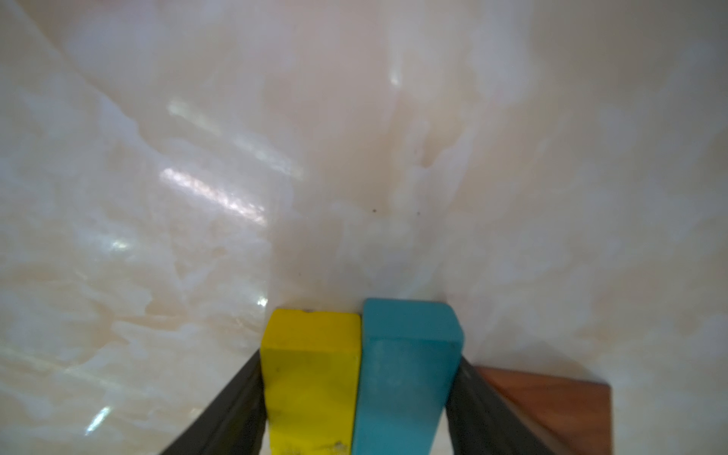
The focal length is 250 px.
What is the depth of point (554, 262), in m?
0.082
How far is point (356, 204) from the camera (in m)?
0.074
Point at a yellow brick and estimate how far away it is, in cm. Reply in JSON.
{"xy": [312, 343], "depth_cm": 7.7}
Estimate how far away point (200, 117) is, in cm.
6.5
